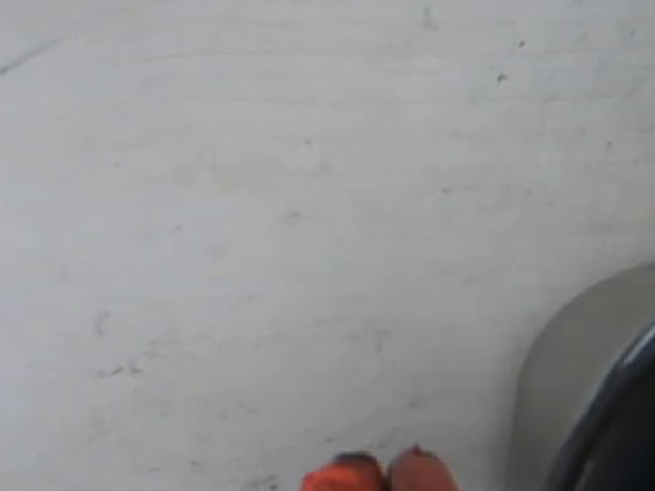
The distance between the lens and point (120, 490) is 7.0 inches.
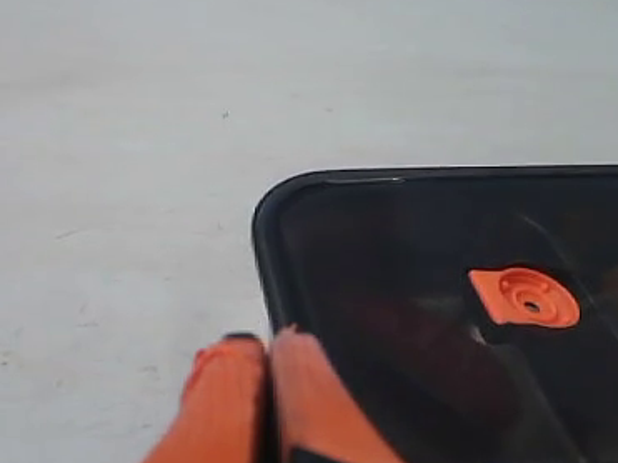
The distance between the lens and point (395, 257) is 13.4 inches.
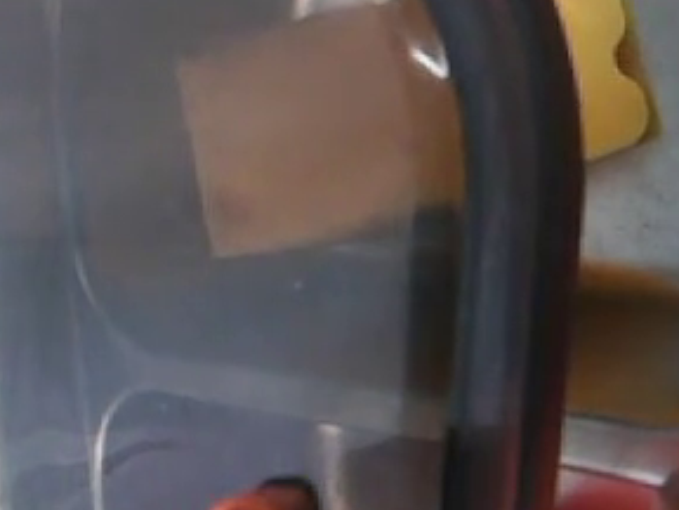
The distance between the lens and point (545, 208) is 4.1 inches.
